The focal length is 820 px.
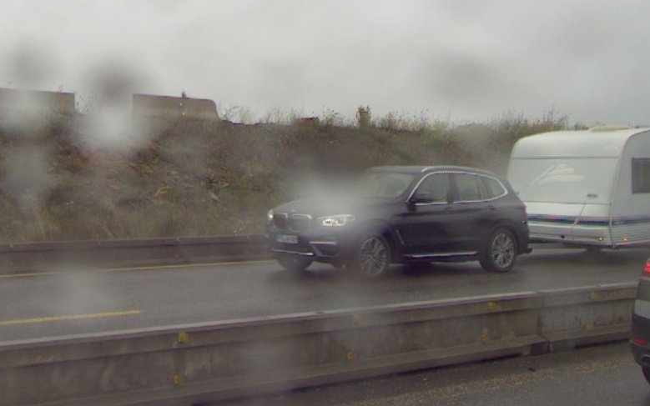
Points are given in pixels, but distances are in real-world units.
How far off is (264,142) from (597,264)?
2288 cm

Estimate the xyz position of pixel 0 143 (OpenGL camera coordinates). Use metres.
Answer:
(-8.01, 1.40, -19.36)

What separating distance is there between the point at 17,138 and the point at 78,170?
1776 millimetres

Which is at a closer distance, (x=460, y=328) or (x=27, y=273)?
(x=460, y=328)

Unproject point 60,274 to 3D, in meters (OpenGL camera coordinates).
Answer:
(-3.82, -1.02, -11.51)

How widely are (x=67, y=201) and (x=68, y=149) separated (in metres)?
2.33

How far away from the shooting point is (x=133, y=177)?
20.9m

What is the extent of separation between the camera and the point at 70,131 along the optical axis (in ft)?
68.2

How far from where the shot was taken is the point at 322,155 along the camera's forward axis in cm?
2892

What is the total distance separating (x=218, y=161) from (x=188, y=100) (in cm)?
397

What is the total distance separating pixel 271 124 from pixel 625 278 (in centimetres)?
2429

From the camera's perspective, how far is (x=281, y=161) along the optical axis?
27.1 meters

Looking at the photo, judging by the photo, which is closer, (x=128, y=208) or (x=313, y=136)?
(x=128, y=208)

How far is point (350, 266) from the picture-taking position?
42.6 ft

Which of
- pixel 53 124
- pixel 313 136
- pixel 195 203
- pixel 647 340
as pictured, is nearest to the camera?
pixel 647 340

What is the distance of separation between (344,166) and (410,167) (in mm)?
3088

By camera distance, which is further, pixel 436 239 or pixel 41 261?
pixel 436 239

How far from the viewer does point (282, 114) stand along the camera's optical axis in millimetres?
30720

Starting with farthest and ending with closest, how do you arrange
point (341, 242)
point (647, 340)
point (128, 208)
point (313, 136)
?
1. point (313, 136)
2. point (128, 208)
3. point (341, 242)
4. point (647, 340)

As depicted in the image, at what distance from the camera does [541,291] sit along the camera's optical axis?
7.74 meters

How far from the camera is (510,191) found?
596 inches

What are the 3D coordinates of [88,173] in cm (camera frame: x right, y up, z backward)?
(-595, 70, -2023)

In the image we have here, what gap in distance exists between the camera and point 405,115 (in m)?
34.4
